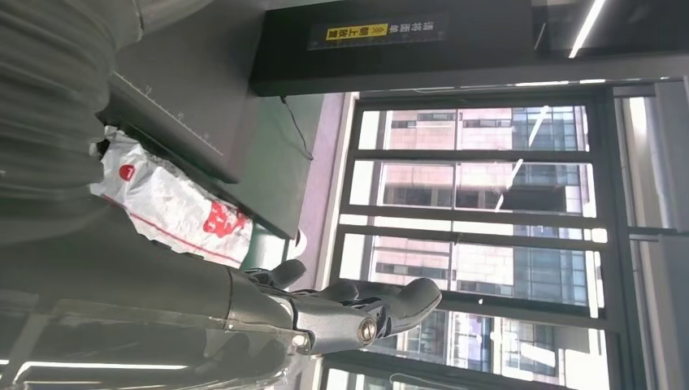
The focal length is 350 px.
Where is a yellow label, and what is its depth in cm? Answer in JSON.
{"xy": [371, 30], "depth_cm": 49.2}
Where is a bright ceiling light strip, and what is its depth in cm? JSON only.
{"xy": [587, 28], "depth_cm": 40.8}
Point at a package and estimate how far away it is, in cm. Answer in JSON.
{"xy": [180, 221], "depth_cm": 44.3}
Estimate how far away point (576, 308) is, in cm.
209.6
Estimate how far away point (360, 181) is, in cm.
286.8
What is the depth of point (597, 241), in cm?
217.3
